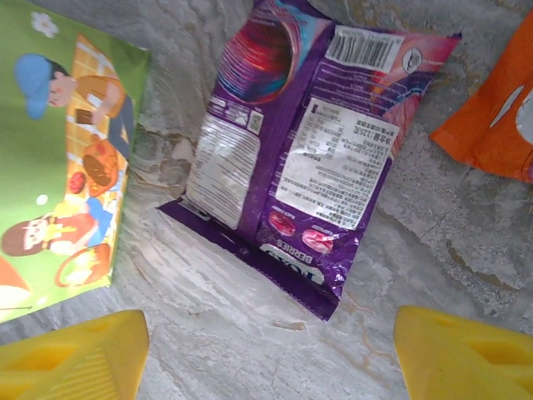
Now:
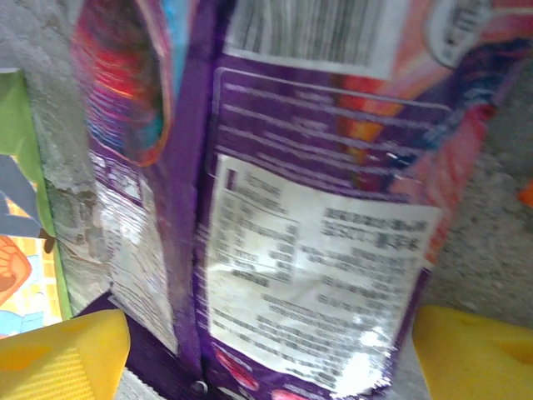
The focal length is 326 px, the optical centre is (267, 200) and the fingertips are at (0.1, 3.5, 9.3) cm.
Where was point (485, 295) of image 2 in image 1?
[412, 190]
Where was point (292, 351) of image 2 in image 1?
[323, 199]
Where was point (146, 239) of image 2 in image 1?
[238, 149]
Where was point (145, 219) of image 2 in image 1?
[244, 136]
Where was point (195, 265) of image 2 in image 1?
[282, 152]
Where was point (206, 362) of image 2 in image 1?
[261, 223]
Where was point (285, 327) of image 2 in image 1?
[323, 184]
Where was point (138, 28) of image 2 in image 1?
[284, 39]
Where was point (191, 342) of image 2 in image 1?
[257, 209]
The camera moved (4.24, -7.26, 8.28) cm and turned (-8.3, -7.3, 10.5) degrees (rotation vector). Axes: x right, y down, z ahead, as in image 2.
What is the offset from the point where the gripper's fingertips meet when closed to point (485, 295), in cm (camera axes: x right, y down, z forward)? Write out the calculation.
Match in image 1: (412, 190)
Lens distortion: small
Without the rotation = (412, 190) rotated by (8.3, 7.3, -10.5) degrees = (460, 107)
Parallax in y = 107 - 295 = -188 px
Pixels from centre = 107 - 200 = -93 px
Depth = (focal length × move down - pixels from centre × move ahead) / parallax = (326 × (-7.26) - (-93) × 8.28) / (-188) = (-2366.76 - (-770.04)) / (-188) = -1596.72 / (-188) = 8.5 cm
Right of the camera = (x - centre x) × depth / focal length = (485 - 267) × 8.5 / 326 = 5.7 cm
Down from the camera = (y - centre y) × depth / focal length = (295 - 200) × 8.5 / 326 = 2.5 cm
Offset = (right, down, depth) - fingertips = (5.7, 2.5, 8.5) - (0.1, 3.5, 9.3) = (5.6, -1.0, -0.8) cm
Between the fingers? no
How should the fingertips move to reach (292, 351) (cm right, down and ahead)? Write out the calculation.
Match in image 1: (323, 199)
Lens distortion: small
Without the rotation = (323, 199) rotated by (8.3, 7.3, -10.5) degrees = (362, 136)
Parallax in y = 136 - 351 = -215 px
Pixels from centre = 136 - 200 = -64 px
Depth = (focal length × move down - pixels from centre × move ahead) / parallax = (326 × (-7.26) - (-64) × 8.28) / (-215) = (-2366.76 - (-529.92)) / (-215) = -1836.84 / (-215) = 8.5 cm
Right of the camera = (x - centre x) × depth / focal length = (292 - 267) × 8.5 / 326 = 0.7 cm
Down from the camera = (y - centre y) × depth / focal length = (351 - 200) × 8.5 / 326 = 3.9 cm
Offset = (right, down, depth) - fingertips = (0.7, 3.9, 8.5) - (0.1, 3.5, 9.3) = (0.6, 0.4, -0.8) cm
Between the fingers? yes
